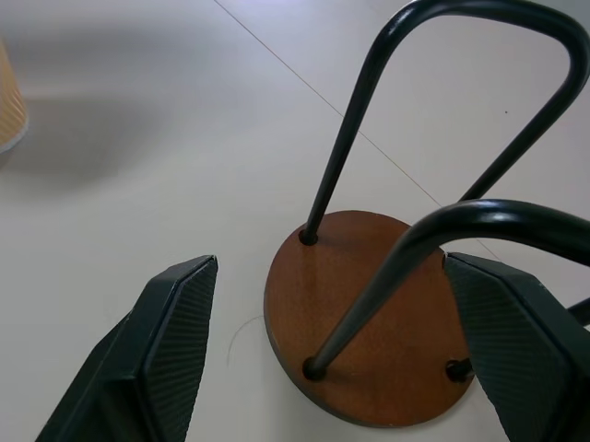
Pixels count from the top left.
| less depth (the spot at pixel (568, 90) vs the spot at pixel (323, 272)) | the spot at pixel (568, 90) |
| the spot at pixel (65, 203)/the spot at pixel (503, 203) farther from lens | the spot at pixel (65, 203) |
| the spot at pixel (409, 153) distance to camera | 9.4 inches |
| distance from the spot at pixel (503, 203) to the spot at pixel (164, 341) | 2.5 inches |
